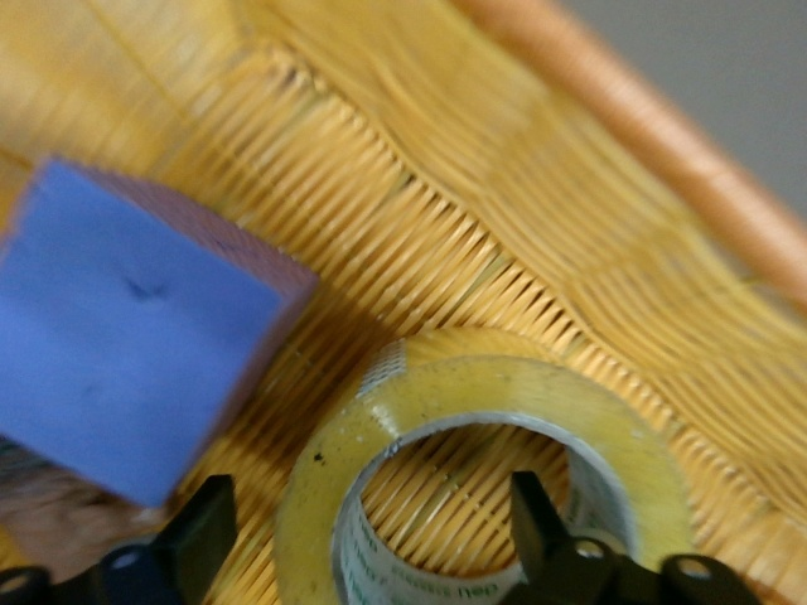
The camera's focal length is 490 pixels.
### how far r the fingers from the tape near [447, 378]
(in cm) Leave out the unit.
6

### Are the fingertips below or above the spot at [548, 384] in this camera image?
below

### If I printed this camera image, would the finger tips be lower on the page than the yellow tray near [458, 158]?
yes

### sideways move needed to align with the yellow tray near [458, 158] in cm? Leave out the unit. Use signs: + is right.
+3

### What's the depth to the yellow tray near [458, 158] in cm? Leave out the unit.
15

